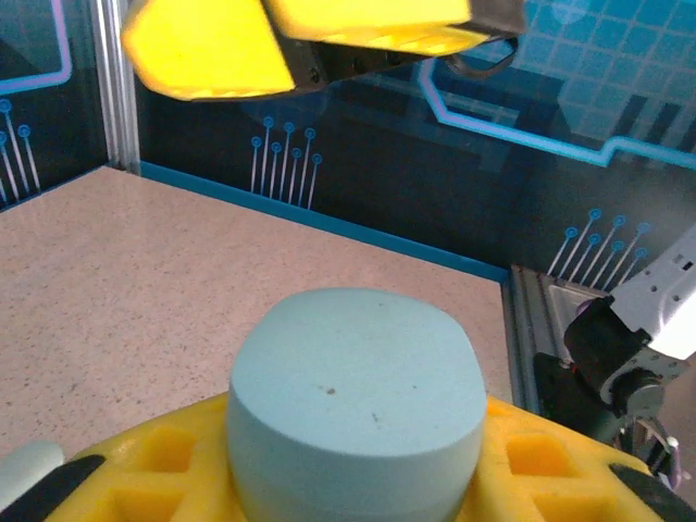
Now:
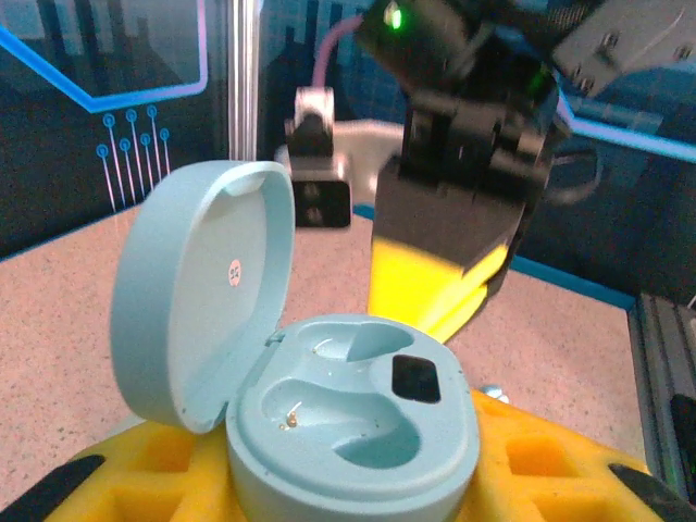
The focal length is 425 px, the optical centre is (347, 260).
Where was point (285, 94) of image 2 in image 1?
hidden
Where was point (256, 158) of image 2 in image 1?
[139, 154]
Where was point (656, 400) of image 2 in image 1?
[522, 361]
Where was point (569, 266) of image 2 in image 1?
[452, 246]
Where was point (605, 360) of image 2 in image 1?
[482, 330]
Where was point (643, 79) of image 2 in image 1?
[501, 78]
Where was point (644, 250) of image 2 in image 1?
[512, 228]
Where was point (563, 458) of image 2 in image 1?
on the gripper
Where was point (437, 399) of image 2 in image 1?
moved
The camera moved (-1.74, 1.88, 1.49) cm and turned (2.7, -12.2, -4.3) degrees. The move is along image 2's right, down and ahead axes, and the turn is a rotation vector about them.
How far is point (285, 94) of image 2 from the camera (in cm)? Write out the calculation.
Match in image 1: hidden, so can't triangulate
Depth by eye ≈ 75.5 cm
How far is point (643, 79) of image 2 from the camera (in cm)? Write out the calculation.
Match in image 1: (501, 78)
Lens distortion: small
Without the rotation = (501, 78) rotated by (-2.7, 12.2, 4.3) degrees = (624, 99)
Parallax in y = 99 - 79 = 20 px
Pixels from centre = 99 - 260 = -161 px
Depth = (focal length × move down - pixels from centre × move ahead) / parallax = (425 × 1.88 - (-161) × 1.49) / 20 = (799 - (-239.89)) / 20 = 1038.89 / 20 = 51.9 cm
